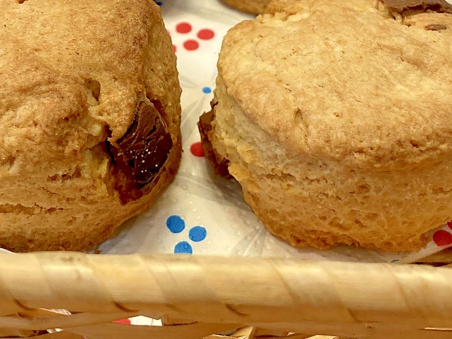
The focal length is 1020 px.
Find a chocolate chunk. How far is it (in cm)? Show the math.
Position in the image: (141, 149)
Edges: (124, 202), (152, 104)
Apparent size = √((152 - 124)² + (202 - 104)²) = 102 px
Physical size ≈ 1.9 cm
Depth = focal length × physical size / apparent size = 1020 × 1.9 / 102 = 19.0 cm
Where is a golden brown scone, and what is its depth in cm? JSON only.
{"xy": [360, 116], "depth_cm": 18.5}
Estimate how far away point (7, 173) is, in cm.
18.2
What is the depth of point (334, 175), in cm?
18.6
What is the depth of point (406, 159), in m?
0.183
